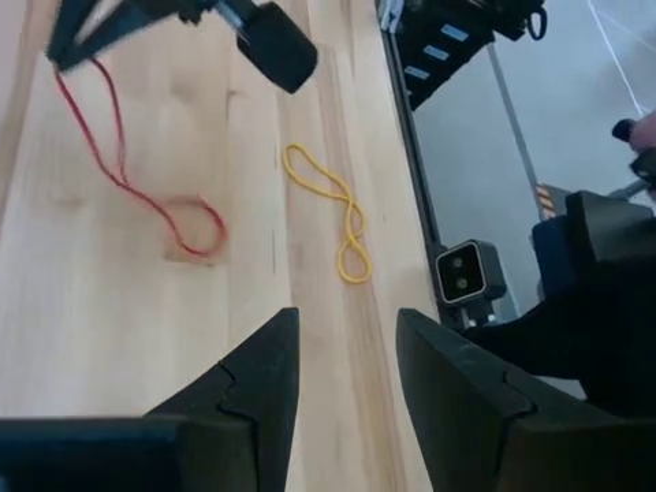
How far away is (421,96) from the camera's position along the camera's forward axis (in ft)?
2.499

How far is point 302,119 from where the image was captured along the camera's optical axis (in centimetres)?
39.1

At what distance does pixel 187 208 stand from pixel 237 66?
149 millimetres

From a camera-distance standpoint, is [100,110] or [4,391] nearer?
[4,391]

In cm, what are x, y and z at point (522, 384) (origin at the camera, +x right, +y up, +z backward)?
(3.0, -2.1, -6.8)

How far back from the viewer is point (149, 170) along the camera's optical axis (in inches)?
11.66

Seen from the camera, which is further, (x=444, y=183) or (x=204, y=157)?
(x=444, y=183)

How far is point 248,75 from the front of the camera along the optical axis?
37.7 cm

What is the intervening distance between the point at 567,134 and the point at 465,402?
3034 millimetres

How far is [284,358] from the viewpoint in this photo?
7.8 cm

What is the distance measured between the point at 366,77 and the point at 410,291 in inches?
9.16

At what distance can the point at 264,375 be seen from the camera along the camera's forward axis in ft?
0.228

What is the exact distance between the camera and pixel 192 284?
0.281m

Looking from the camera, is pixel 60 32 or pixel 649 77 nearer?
pixel 60 32

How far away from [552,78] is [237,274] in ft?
10.447

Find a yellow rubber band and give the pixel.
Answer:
(349, 201)

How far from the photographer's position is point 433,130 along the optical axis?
1.985 m

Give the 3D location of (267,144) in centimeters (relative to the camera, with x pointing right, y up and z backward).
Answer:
(-5.0, 8.3, -35.9)
